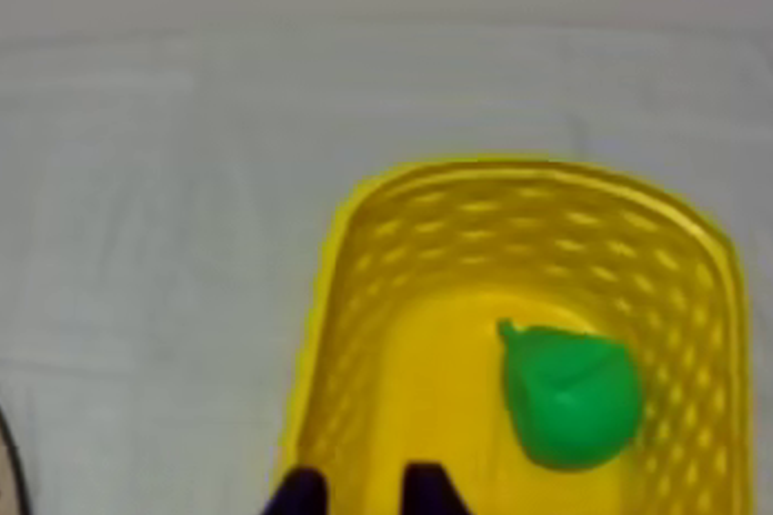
- Determine the physical width of the pear.
- I'd say 6.3 cm.
- Checking: how far is the pear from my camera right now?
- 37.3 cm or so.
- Tell me how far into the scene the yellow basket sits, measured from the camera.
- The camera is 37.1 cm from the yellow basket.
